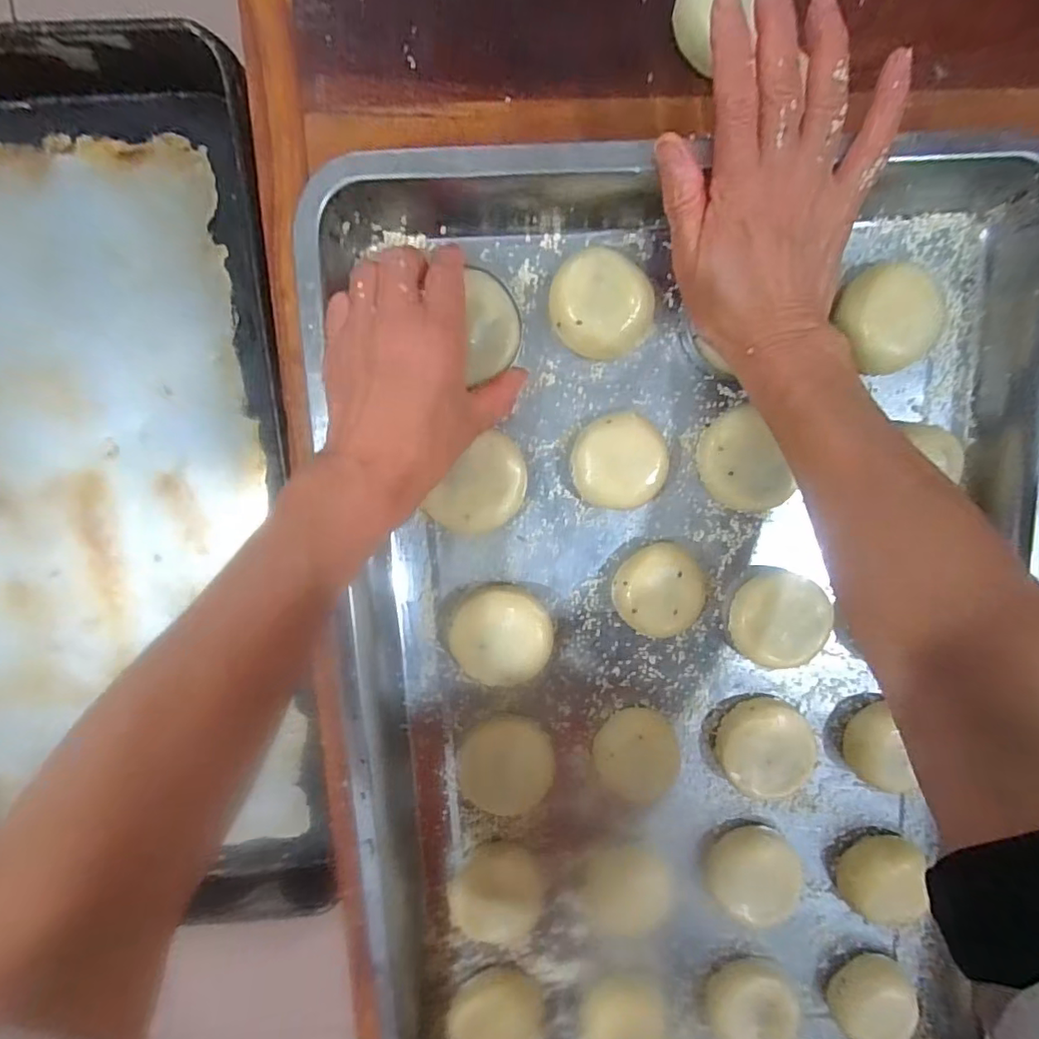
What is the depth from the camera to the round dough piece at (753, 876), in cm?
37.4
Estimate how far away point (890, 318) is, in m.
0.31
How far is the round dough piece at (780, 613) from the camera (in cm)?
34.3
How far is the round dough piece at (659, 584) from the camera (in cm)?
33.9
